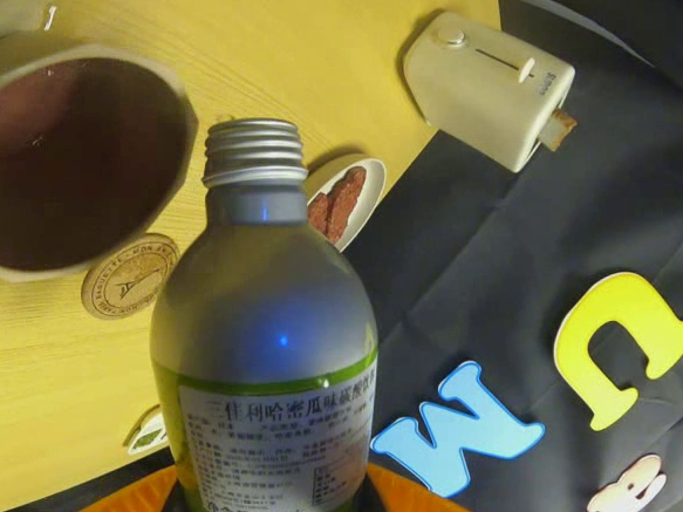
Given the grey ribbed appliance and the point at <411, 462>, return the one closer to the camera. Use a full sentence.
I can't see the grey ribbed appliance here.
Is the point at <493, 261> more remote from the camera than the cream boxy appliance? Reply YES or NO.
YES
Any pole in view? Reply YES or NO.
NO
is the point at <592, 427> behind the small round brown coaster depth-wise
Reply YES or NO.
YES
